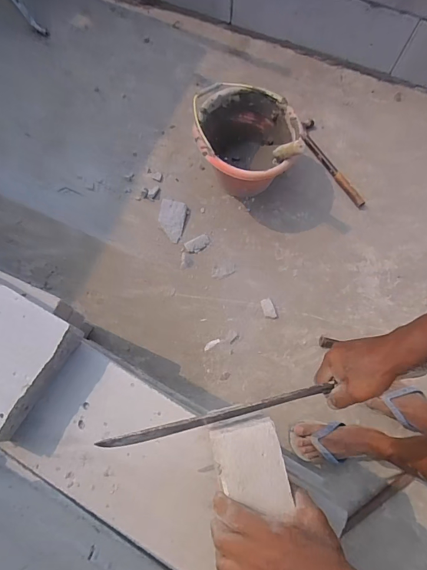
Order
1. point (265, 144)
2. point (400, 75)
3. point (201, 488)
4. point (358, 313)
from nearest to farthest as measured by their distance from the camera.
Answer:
point (201, 488)
point (358, 313)
point (265, 144)
point (400, 75)

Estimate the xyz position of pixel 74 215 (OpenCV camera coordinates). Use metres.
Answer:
(-0.423, -0.212, 1.136)

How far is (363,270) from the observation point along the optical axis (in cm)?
108.5

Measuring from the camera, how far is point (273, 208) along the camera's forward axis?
3.744 ft

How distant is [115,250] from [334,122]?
84.8 centimetres

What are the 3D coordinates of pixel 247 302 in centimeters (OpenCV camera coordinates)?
(9.8, 4.9, 104.1)

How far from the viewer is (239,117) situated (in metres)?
1.104

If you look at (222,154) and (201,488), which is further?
(222,154)

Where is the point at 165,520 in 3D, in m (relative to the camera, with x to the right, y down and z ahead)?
(-0.073, 0.354, 0.549)

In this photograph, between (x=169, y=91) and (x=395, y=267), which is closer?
(x=395, y=267)

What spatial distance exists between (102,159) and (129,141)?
105 mm

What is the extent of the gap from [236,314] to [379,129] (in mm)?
825

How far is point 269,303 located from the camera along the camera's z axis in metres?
1.043

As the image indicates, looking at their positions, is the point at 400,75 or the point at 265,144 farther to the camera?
the point at 400,75

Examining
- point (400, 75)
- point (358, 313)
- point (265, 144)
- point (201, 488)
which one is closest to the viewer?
point (201, 488)

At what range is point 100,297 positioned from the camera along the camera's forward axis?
3.445 ft

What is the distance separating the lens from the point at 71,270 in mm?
1079

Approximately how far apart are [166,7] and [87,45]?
0.343 meters

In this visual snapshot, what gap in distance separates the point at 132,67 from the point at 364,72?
0.828 meters

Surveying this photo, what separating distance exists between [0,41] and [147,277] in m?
1.079

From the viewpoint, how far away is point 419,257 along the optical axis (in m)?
1.103

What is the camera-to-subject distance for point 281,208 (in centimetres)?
114.0

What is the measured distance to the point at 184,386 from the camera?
3.171ft
